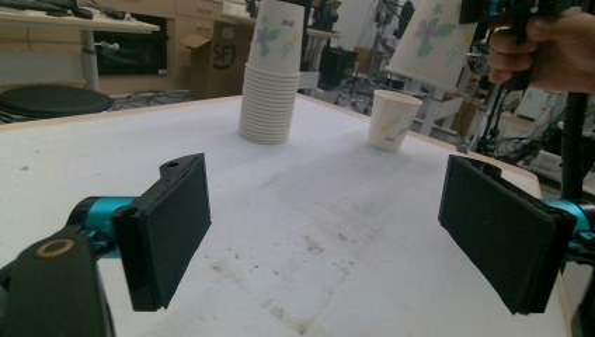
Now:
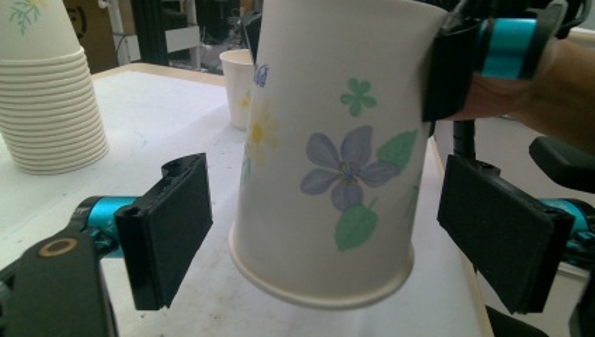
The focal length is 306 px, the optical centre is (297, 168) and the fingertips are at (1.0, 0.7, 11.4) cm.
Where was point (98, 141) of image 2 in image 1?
[287, 131]
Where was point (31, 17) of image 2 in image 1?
[289, 51]
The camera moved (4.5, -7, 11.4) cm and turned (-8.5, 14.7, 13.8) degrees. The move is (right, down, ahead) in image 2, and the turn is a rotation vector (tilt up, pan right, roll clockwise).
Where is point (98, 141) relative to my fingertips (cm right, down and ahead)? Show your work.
Same point in image 1: (287, 131)
Lens distortion: small
With the camera's turn undone = (287, 131) rotated by (8.5, -14.7, -13.8) degrees = (190, 95)
Shift in x = 190 - 98 = 92 px
Pixels from centre = 190 - 297 = -107 px
Depth = (focal length · move right - pixels from centre · move ahead) / shift = (306 · 4.5 - (-107) · 11.4) / 92 = (1377 - (-1219.8)) / 92 = 2596.8 / 92 = 28.2 cm
Right of the camera ≈ -18.5 cm
Down from the camera ≈ -2.5 cm
From the fingertips = (right, down, depth) - fingertips = (-18.5, -2.5, 28.2) - (1.0, 0.7, 11.4) = (-19.5, -3.2, 16.8) cm
Between the fingers? no
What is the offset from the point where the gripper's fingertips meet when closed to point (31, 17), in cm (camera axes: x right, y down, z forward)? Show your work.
Same point in image 1: (289, 51)
Lens distortion: small
With the camera's turn undone = (289, 51) rotated by (8.5, -14.7, -13.8) degrees = (167, 4)
Shift in x = 167 - 31 = 136 px
Pixels from centre = 167 - 297 = -130 px
Depth = (focal length · move right - pixels from centre · move ahead) / shift = (306 · 4.5 - (-130) · 11.4) / 136 = (1377 - (-1482)) / 136 = 2859 / 136 = 21.0 cm
Right of the camera ≈ -18.5 cm
Down from the camera ≈ -10.4 cm
From the fingertips = (right, down, depth) - fingertips = (-18.5, -10.4, 21.0) - (1.0, 0.7, 11.4) = (-19.5, -11.1, 9.6) cm
Between the fingers? no
